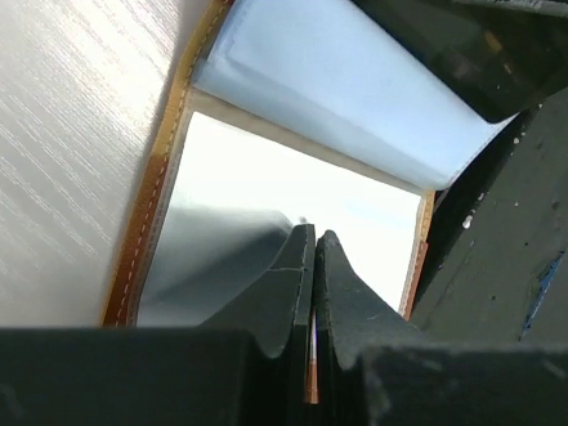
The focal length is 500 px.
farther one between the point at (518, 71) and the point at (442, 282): The point at (442, 282).
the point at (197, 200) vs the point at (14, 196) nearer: The point at (14, 196).
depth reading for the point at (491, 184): 20.3 centimeters.
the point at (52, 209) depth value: 11.8 centimeters.
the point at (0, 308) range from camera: 11.5 centimeters.
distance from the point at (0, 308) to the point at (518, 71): 14.2 centimeters.
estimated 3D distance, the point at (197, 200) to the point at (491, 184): 12.9 centimeters.
